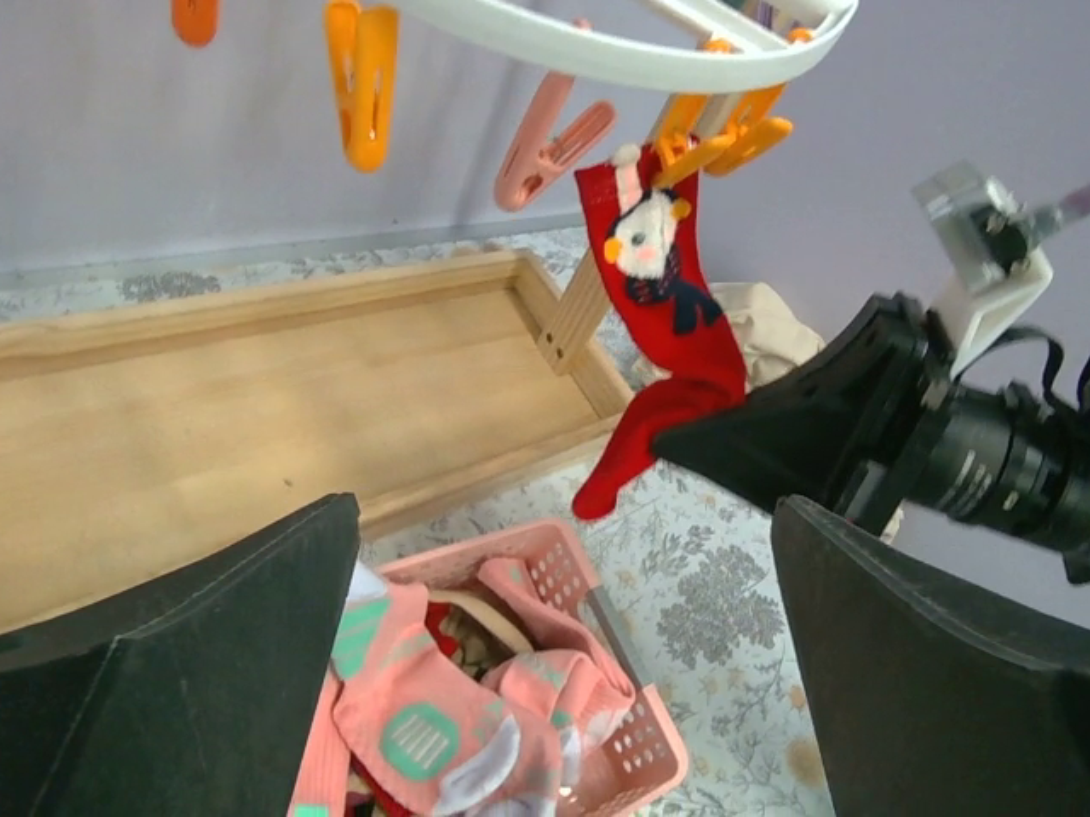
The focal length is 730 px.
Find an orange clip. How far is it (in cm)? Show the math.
Location: (360, 33)
Opposite edges: (334, 86), (394, 86)
Apparent span = 394 − 334 = 60 px
Actual span ≈ 2.3 cm
Depth = focal length × actual span / apparent span = 730 × 2.3 / 60 = 28.0 cm
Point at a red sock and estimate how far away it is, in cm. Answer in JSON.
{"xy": [636, 217], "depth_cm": 33.0}
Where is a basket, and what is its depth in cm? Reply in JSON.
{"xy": [636, 770], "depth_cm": 53.2}
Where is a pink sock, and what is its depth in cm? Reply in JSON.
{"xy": [450, 748], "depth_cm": 46.6}
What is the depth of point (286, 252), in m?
0.729
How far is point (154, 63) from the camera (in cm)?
53.1
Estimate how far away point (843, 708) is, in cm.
11.2
